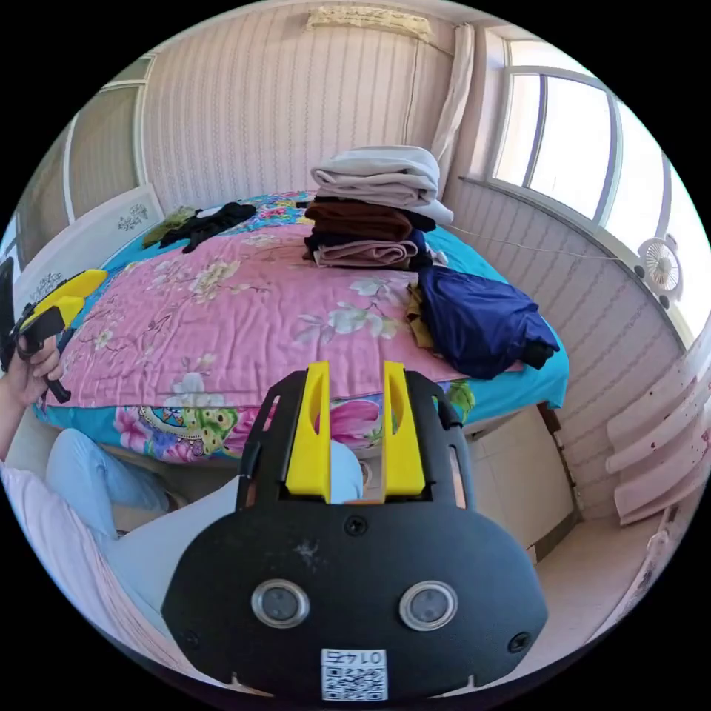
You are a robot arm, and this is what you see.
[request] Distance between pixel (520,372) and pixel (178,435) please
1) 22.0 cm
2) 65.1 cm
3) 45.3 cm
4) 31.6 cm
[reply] 2
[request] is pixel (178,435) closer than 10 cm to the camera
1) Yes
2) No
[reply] 2
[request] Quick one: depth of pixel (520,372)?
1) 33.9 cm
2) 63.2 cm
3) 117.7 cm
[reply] 1
